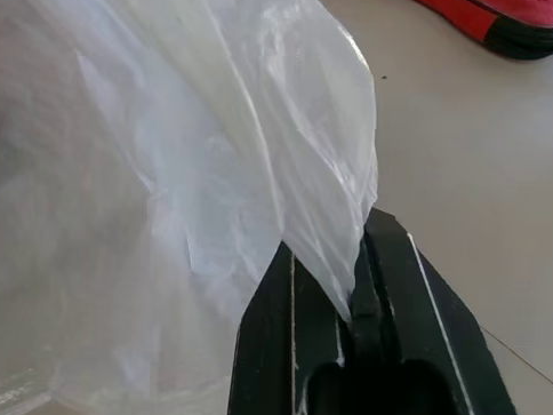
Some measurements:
Which is nearer to us in this shot, the point at x=46, y=263 or the point at x=491, y=34?
Answer:
The point at x=46, y=263
Are the camera and the point at x=399, y=261 more than 100 millimeters apart? (Y/N)
Answer:
N
Range to the point at x=335, y=255? A rough figure will do.
Answer:
68 millimeters
Tell me the distance between the camera and the point at x=32, y=261. A rough figure will do.
Answer:
150 millimeters
What distance separates the point at x=46, y=263 from the point at x=335, y=255? A rough figure will do.
Answer:
118 millimeters
What's the camera's distance to the point at x=294, y=333? A rough figure will do.
Answer:
61 millimeters
